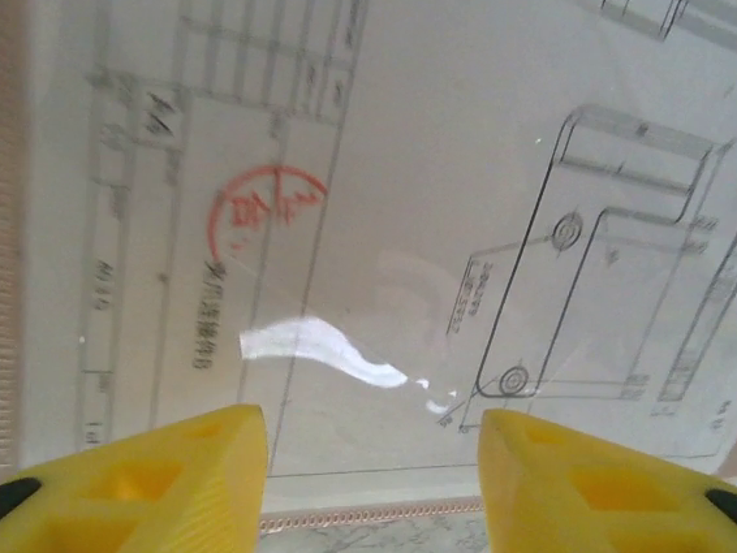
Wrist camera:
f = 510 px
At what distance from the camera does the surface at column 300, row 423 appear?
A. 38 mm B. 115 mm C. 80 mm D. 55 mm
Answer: B.
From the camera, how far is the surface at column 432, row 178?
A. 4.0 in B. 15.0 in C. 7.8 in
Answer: A.
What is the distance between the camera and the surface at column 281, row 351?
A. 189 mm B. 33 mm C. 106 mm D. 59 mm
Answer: C.
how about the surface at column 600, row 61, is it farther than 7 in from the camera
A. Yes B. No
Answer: B.
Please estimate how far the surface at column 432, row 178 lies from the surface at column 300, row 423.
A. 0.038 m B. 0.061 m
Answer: B.
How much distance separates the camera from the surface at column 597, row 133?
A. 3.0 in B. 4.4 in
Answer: B.
